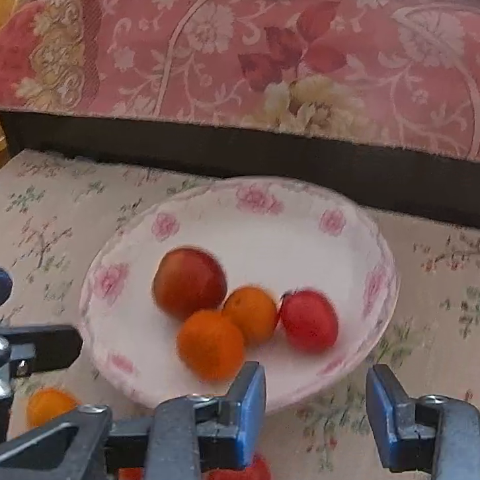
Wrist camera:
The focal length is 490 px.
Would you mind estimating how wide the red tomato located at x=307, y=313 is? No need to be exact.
About 3 centimeters
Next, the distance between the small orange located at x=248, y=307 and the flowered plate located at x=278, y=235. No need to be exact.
About 8 centimeters
